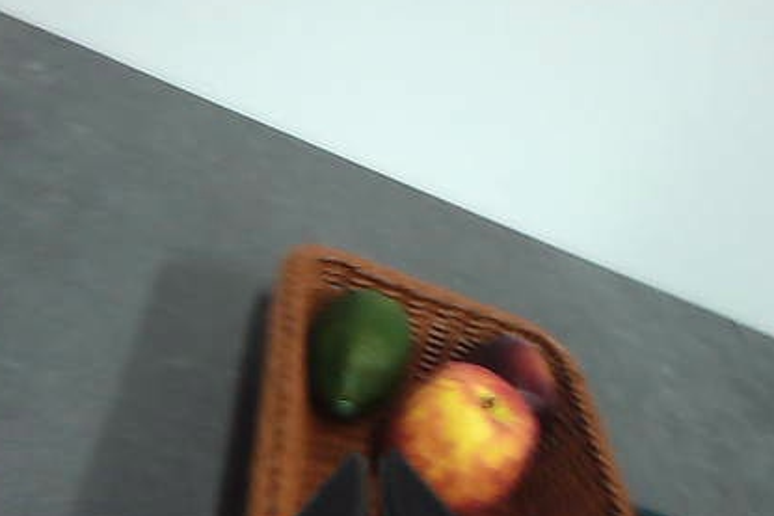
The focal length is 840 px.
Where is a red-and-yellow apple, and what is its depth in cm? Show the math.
Position in the image: (466, 431)
Endpoints: (420, 385), (516, 481)
Size in the image = √((516 − 420)² + (481 − 385)²) = 136 px
Physical size ≈ 6.4 cm
Distance = focal length × physical size ÷ size in the image = 840 × 6.4 ÷ 136 = 39.5 cm
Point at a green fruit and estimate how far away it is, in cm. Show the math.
Position in the image: (358, 347)
Endpoints: (360, 291), (360, 414)
Size in the image = 414 − 291 = 123 px
Physical size ≈ 6.8 cm
Distance = focal length × physical size ÷ size in the image = 840 × 6.8 ÷ 123 = 46.4 cm
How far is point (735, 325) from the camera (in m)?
0.905
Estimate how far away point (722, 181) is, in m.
0.821
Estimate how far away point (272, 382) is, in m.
0.377
